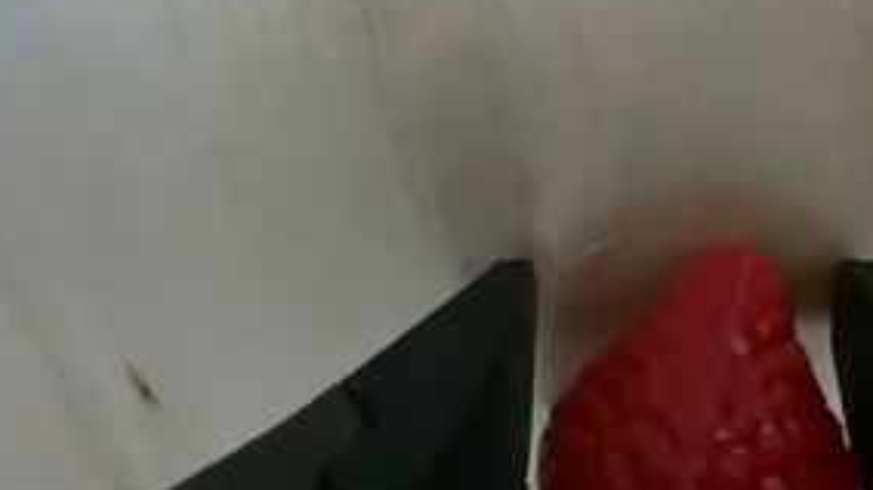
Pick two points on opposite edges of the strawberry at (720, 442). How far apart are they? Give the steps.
Real span: about 2.9 cm
Endpoints: (557, 404), (857, 475)
Span in the image = sqrt((857 - 557)^2 + (475 - 404)^2) = 308 px
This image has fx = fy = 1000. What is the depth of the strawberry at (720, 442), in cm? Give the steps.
Depth = focal length * real span / span in the image = 1000 * 2.9 / 308 = 9.4 cm
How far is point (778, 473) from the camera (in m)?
0.089
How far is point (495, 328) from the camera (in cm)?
8.5
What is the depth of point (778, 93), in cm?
9.6
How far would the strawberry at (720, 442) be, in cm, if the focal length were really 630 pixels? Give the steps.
Depth = focal length * real span / span in the image = 630 * 2.9 / 308 = 5.9 cm
